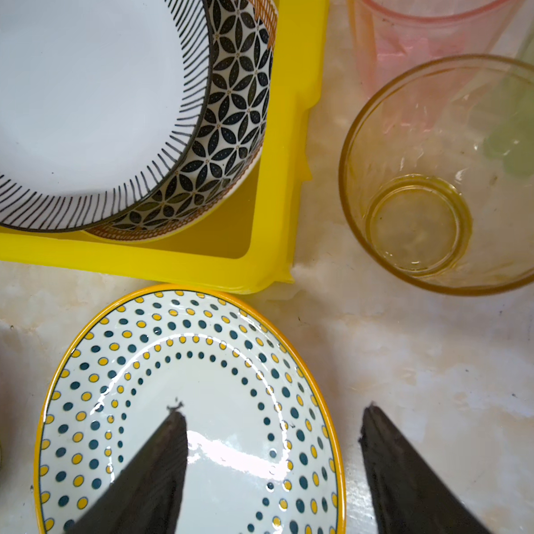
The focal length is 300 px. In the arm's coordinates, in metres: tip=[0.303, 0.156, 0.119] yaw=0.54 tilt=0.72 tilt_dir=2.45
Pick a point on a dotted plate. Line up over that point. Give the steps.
Dotted plate: pixel (182, 370)
Going straight down, the gripper lands at: (307, 380)
Offset right in the image ≈ -0.098 m
Offset up in the image ≈ -0.003 m
Image right, in the arm's axes = (cos(yaw), sin(yaw)) = (cos(0.54), sin(0.54)) = (0.858, 0.514)
Image up, in the arm's axes = (-sin(yaw), cos(yaw)) = (-0.514, 0.858)
Move = offset right × image right + offset up × image up = -0.098 × (0.858, 0.514) + (-0.003) × (-0.514, 0.858) = (-0.083, -0.053) m
Goal = tip + move = (0.303, 0.156) + (-0.083, -0.053) = (0.220, 0.103) m
Distance to move = √((-0.083)² + (-0.053)²) = 0.098 m
Lined up before the move (within 0.02 m)? 0.098 ≥ 0.02, so no
